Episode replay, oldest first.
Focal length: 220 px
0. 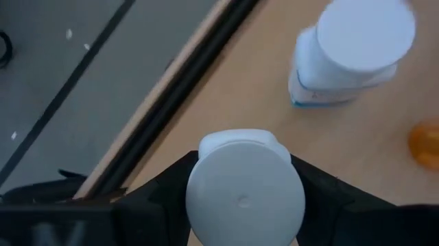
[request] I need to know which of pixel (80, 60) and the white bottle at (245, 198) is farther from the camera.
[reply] pixel (80, 60)
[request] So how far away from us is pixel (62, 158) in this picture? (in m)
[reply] 1.268
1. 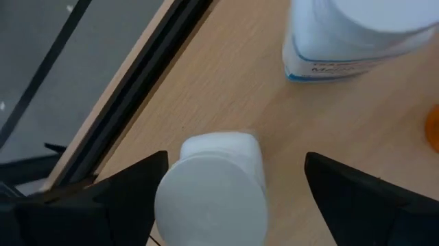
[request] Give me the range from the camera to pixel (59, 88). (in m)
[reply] 1.075
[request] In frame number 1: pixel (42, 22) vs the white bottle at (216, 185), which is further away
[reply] pixel (42, 22)
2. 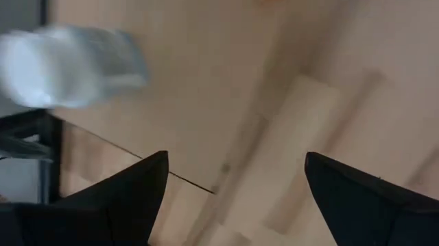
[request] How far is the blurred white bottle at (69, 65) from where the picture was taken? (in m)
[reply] 0.140
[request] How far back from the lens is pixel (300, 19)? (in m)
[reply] 0.187
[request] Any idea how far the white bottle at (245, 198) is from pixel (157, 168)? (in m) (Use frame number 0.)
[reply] 0.140
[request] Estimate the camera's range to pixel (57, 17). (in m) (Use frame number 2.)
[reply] 0.195
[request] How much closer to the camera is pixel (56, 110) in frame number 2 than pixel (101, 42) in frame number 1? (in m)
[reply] 0.777
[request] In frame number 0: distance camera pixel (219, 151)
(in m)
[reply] 0.073
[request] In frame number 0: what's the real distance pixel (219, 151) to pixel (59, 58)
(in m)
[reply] 1.654
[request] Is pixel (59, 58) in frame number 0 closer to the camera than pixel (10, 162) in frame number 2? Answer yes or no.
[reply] No
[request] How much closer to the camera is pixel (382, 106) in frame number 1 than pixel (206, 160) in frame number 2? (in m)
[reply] 0.069
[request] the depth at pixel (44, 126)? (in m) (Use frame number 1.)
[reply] 1.100
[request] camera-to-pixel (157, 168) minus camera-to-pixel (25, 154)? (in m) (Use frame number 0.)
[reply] -1.129
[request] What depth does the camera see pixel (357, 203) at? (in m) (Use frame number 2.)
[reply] 0.073
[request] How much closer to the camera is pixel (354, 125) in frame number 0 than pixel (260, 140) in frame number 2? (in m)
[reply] 0.066
